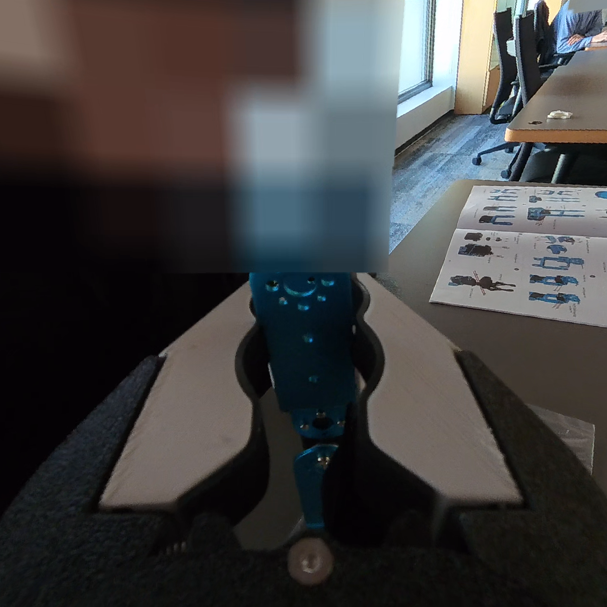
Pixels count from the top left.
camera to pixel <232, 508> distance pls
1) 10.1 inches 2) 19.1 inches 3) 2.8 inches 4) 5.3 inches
3)
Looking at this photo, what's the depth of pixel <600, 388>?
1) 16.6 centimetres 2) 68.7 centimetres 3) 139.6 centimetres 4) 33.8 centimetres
4)
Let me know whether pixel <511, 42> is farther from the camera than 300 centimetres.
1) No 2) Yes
1)
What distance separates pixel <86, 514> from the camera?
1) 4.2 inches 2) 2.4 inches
2)
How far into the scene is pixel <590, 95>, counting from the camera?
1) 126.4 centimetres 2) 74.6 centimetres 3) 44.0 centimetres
1)
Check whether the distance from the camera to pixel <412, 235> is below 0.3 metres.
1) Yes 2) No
2)
